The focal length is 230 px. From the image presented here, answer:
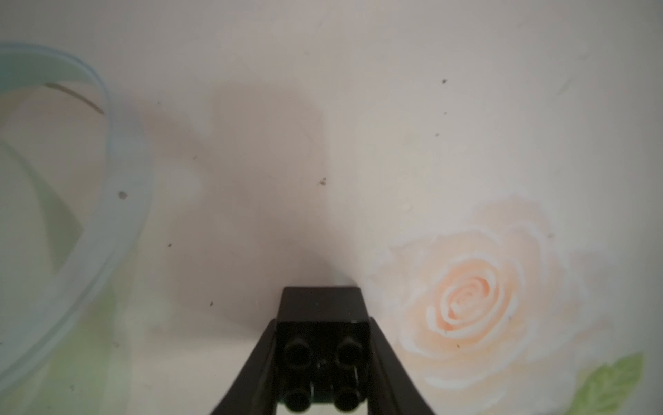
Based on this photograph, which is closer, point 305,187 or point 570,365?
point 305,187

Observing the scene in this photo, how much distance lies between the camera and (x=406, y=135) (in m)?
0.091

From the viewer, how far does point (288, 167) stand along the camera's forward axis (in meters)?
0.090

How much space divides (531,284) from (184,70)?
167mm

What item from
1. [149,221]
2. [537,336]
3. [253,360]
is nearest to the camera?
[253,360]

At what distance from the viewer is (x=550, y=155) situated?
0.097 meters

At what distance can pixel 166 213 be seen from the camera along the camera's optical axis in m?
0.090

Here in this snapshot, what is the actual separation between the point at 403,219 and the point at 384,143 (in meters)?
0.031

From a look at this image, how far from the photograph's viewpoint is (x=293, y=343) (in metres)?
0.075

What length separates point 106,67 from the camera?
8.0cm

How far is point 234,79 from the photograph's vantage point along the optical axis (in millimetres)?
84

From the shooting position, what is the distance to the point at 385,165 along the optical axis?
93 millimetres

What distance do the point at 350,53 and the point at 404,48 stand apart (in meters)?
0.020

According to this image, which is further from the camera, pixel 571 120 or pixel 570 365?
pixel 570 365

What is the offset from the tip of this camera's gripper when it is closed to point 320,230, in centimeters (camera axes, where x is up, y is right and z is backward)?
(3.9, -0.2, -0.1)

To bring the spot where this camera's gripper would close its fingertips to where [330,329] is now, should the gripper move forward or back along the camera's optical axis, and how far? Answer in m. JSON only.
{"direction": "back", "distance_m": 0.018}

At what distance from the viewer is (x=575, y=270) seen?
10.8cm

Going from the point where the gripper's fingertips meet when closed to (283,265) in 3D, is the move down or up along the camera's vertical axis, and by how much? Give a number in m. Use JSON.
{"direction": "up", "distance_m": 0.025}

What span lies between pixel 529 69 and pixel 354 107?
0.070 metres

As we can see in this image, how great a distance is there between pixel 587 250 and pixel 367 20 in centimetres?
13.5

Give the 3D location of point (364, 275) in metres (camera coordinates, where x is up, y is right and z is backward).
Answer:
(-0.030, 0.017, -0.101)

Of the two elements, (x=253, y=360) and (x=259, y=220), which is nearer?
(x=253, y=360)

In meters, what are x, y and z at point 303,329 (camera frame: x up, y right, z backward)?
(-0.040, -0.007, -0.077)

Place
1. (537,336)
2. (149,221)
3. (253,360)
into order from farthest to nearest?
(537,336), (149,221), (253,360)

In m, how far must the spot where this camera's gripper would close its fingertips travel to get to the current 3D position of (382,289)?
0.030

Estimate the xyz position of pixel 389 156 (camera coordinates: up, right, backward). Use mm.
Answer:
(17, 26, -92)
